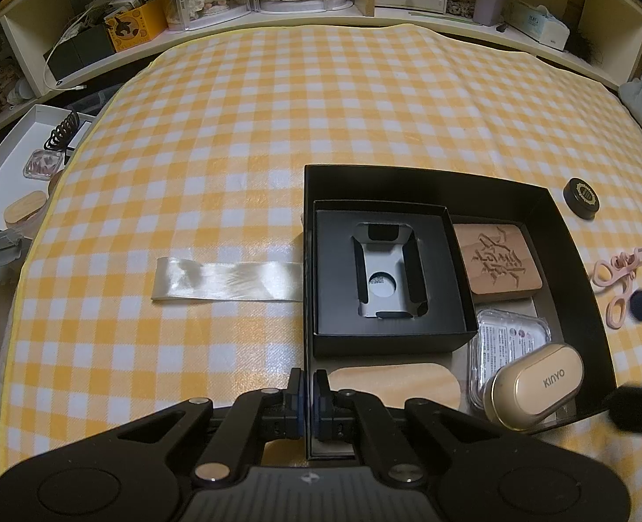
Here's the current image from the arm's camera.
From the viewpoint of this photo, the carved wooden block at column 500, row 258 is 0.230 m away.
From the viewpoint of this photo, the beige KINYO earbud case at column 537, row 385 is 0.145 m away.
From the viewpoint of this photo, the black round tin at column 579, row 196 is 0.281 m away.
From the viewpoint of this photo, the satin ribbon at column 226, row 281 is 0.229 m away.
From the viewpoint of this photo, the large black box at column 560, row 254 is 0.202 m away.
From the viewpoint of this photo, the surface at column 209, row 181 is 0.278 m away.
